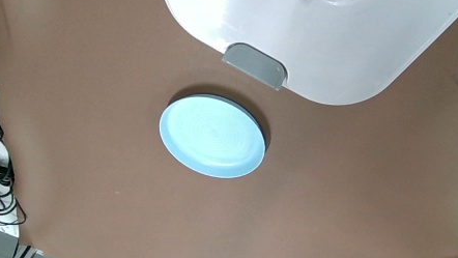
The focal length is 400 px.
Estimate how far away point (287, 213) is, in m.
0.77
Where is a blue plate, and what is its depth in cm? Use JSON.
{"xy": [209, 133], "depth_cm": 63.6}
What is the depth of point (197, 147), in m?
0.68
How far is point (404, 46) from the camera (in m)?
0.37
